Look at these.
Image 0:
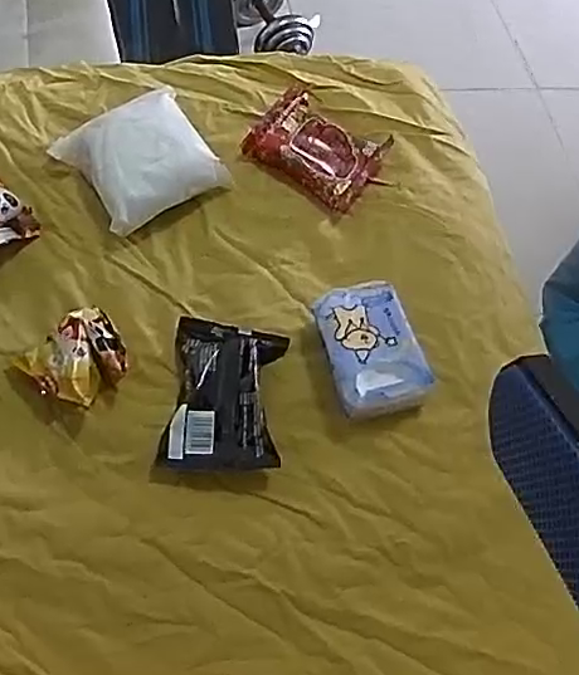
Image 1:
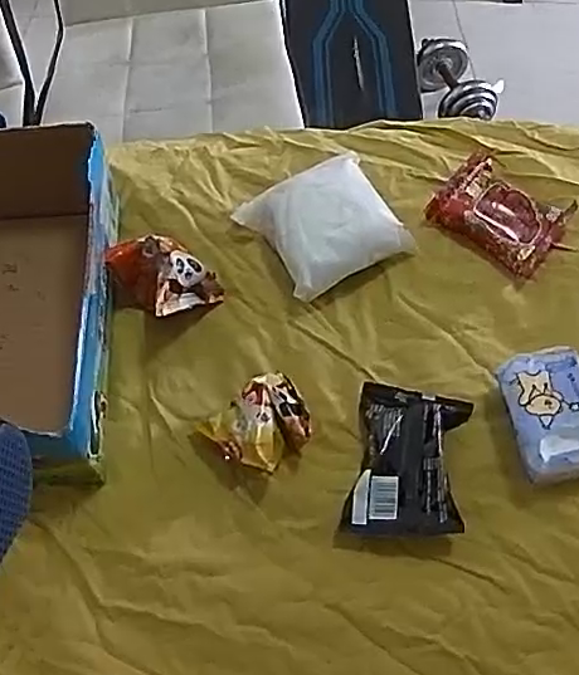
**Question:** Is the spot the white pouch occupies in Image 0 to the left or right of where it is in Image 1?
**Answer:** Left

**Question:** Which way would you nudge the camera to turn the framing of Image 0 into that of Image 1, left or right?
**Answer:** Left

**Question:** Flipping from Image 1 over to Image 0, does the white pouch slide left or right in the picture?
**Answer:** Left

